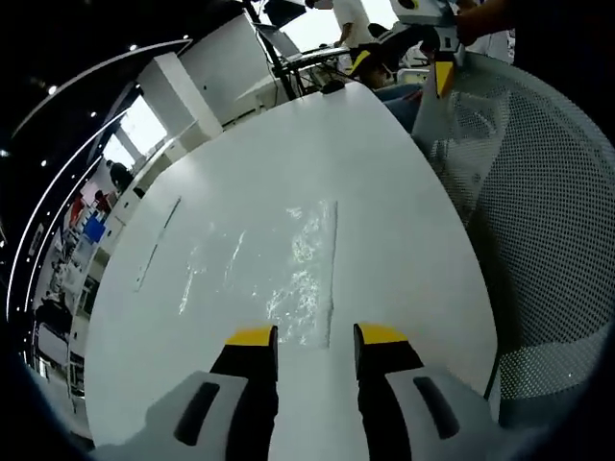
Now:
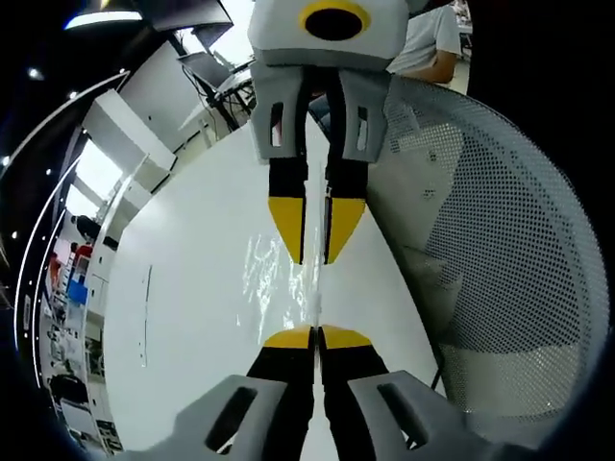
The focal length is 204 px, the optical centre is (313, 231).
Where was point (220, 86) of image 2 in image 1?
[289, 57]
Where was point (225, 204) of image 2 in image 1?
[278, 146]
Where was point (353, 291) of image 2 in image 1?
[403, 220]
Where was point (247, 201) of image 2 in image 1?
[302, 144]
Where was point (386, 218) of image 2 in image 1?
[439, 171]
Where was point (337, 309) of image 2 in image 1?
[384, 235]
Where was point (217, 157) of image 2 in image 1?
[275, 115]
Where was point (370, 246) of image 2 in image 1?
[424, 186]
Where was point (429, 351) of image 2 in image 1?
[481, 297]
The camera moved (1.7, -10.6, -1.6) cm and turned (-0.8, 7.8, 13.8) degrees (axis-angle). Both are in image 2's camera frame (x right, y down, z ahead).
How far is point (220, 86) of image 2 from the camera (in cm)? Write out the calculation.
In image 1: (289, 57)
Lens distortion: too large to triangulate
Depth by eye ≈ 57.0 cm
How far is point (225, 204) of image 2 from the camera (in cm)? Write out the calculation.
In image 1: (278, 146)
Lens distortion: too large to triangulate
Depth by eye ≈ 42.5 cm
